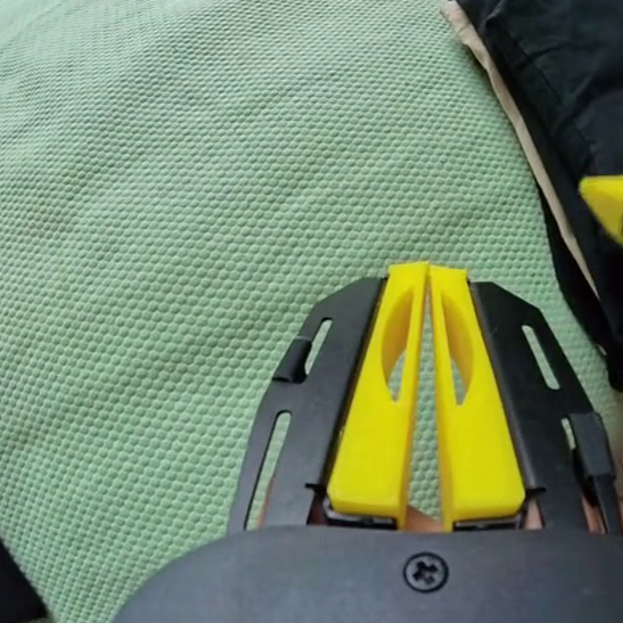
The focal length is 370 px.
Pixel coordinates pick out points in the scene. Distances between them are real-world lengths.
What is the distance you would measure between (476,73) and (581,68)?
157mm

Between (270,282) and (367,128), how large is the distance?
0.192 metres

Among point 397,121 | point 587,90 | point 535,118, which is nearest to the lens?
point 587,90

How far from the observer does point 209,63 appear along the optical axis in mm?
394

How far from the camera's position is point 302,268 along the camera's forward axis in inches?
13.91

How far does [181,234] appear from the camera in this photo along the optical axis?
36.0 centimetres

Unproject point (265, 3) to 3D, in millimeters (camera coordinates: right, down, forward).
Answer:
(-94, -396, 404)

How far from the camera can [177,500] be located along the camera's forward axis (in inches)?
12.67

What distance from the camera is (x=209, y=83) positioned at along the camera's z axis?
389mm

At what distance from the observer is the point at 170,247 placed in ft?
1.172

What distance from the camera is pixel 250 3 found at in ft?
1.322

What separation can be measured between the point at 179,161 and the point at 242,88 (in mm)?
108

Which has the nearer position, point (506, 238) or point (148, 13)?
point (506, 238)

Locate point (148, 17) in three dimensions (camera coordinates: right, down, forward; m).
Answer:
(-0.256, -0.377, 0.405)

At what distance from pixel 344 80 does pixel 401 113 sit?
0.079 meters

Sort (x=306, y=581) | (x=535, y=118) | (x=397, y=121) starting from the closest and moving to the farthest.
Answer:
(x=306, y=581), (x=535, y=118), (x=397, y=121)

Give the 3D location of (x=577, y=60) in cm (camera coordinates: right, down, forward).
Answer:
(23.2, -24.4, 24.0)

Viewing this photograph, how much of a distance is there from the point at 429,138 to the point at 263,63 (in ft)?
0.711

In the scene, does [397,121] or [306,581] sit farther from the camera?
[397,121]

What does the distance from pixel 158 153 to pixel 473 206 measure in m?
0.340

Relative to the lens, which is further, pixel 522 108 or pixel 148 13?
pixel 148 13

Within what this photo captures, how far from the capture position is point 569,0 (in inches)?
9.12

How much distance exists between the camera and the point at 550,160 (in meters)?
0.295
